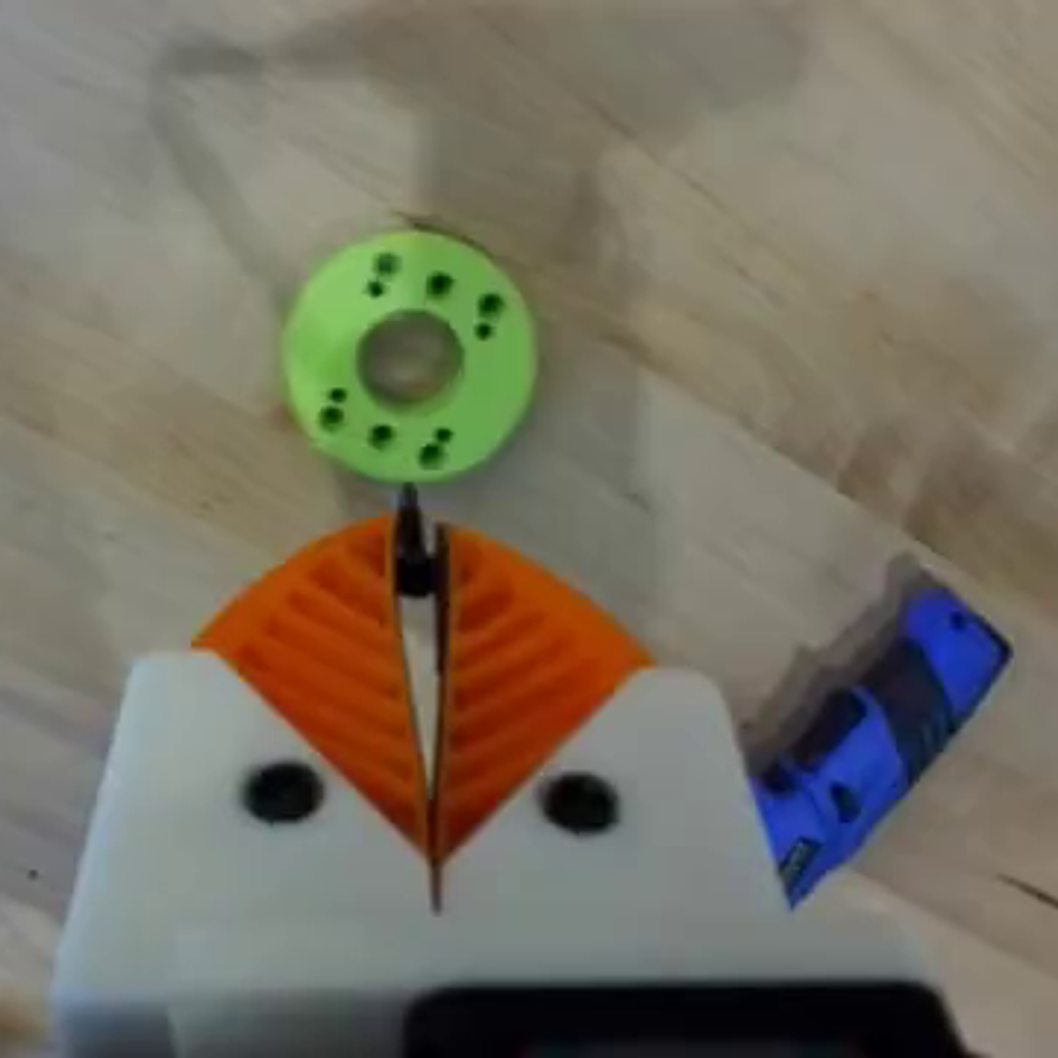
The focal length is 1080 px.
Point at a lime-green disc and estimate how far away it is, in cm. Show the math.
Pixel: (412, 280)
Edges: (283, 355), (533, 355)
Size in pixels = 533 - 283 = 250 px
Real size ~ 8.7 cm
Depth = focal length * real size / size in pixels = 1080 * 8.7 / 250 = 37.6 cm
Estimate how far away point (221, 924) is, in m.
0.123
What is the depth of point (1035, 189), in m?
0.387
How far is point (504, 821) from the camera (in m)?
0.136
